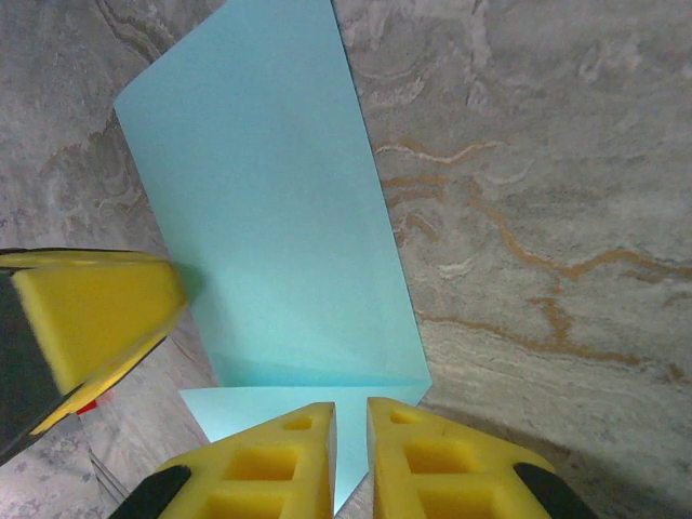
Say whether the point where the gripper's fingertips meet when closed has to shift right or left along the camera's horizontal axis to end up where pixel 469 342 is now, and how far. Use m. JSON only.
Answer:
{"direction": "right", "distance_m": 0.024}

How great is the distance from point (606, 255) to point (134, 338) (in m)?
0.118

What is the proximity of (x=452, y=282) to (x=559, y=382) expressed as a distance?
0.026 metres

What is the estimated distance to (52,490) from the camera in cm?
60.2

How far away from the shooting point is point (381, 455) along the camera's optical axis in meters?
0.067

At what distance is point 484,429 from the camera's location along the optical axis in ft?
0.295

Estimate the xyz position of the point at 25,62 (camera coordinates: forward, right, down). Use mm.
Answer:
(300, -231, -142)

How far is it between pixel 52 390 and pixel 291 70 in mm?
104

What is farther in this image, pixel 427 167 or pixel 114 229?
pixel 114 229

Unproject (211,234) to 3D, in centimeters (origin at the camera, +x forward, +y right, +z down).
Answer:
(15.4, -5.0, -0.9)

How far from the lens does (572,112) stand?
0.063 m

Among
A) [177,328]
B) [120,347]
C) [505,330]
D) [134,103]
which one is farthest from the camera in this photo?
[177,328]

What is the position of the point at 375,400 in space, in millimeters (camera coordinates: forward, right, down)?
(88, 6, 29)

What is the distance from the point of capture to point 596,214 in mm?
64

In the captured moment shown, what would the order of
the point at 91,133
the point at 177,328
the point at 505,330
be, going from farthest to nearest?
the point at 91,133, the point at 177,328, the point at 505,330

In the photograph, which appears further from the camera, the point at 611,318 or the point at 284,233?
the point at 284,233

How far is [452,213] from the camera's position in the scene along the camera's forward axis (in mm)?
82

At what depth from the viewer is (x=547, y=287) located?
0.073 meters

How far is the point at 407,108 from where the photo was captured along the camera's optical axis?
8.4 centimetres

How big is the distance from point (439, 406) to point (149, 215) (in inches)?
6.42

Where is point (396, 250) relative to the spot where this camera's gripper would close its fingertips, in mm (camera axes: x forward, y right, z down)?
(1, 10, -38)

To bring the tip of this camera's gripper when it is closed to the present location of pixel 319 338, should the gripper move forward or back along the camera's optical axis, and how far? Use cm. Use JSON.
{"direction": "forward", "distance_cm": 2.9}

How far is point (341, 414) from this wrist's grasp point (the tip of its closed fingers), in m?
0.032

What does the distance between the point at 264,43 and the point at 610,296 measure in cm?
9.8

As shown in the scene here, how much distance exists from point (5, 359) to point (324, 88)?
10.8 centimetres

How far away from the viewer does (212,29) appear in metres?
0.124

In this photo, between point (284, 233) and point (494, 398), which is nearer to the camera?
point (494, 398)
